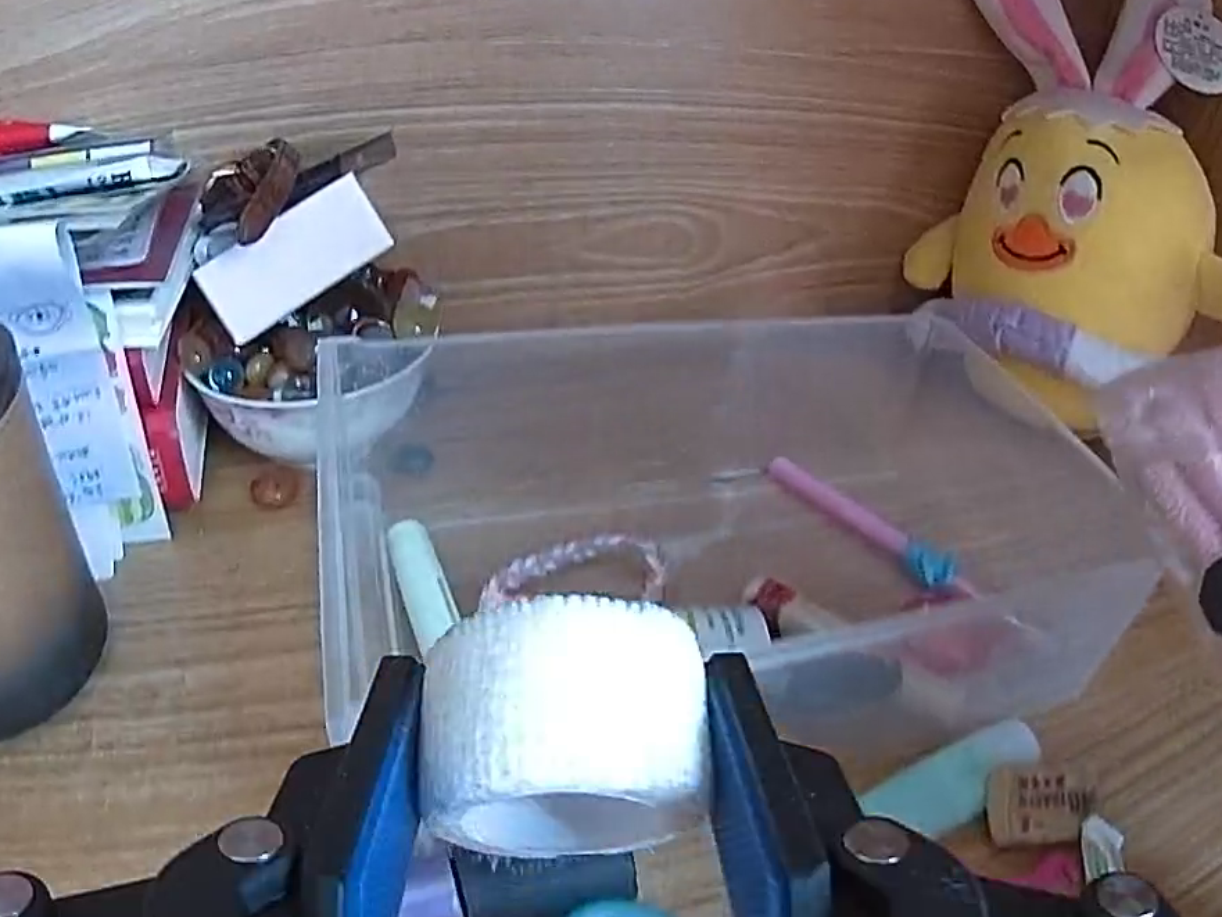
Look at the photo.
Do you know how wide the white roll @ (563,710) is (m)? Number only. 0.035
